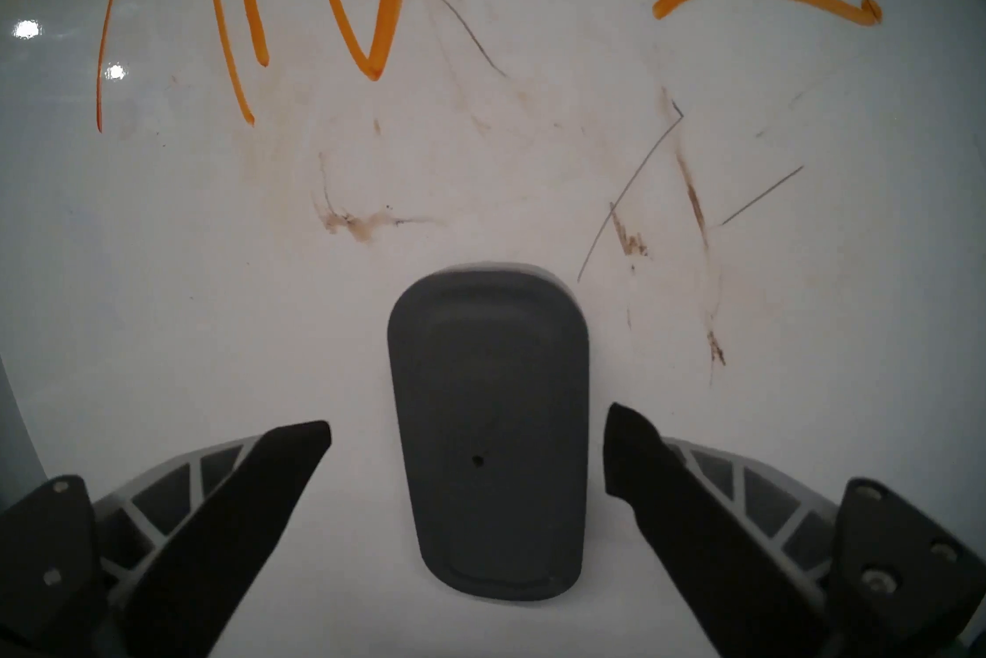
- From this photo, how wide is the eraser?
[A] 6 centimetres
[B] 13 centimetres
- A
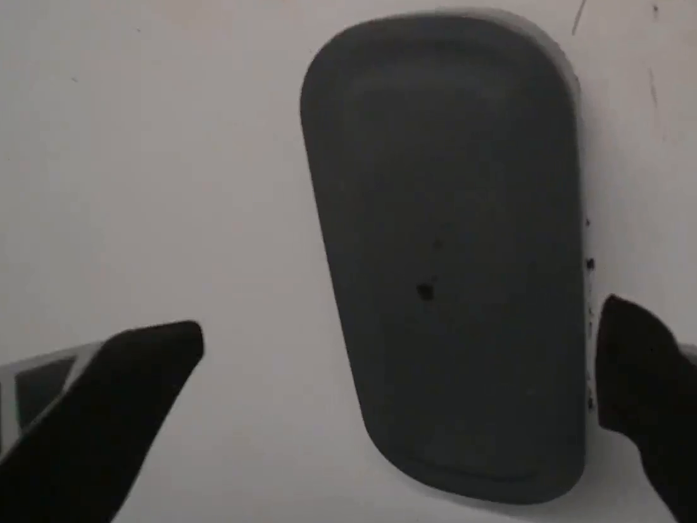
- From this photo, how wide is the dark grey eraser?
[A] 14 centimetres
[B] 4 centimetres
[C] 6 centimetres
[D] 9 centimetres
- C
